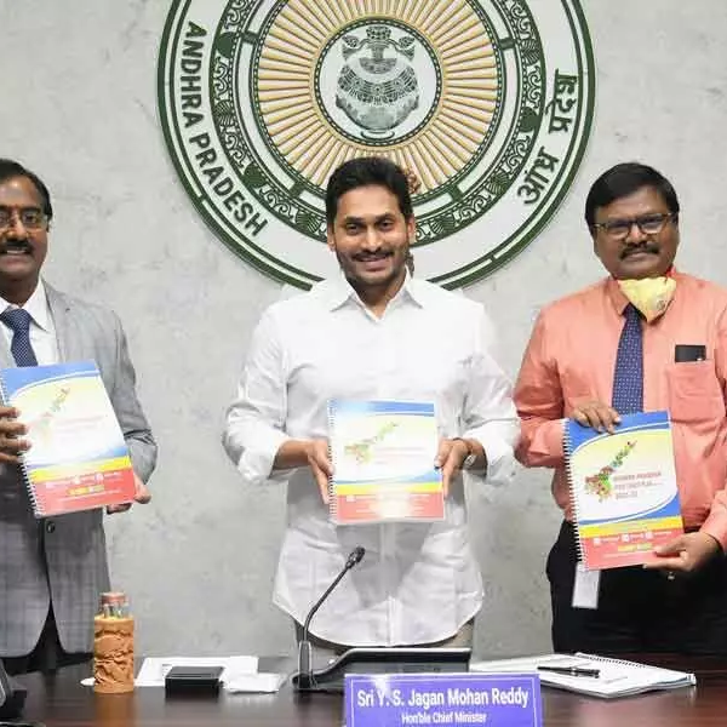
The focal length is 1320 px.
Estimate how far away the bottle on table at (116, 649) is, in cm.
228.5
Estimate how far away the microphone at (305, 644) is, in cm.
231.6
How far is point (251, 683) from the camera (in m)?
2.316
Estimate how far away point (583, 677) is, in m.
2.326
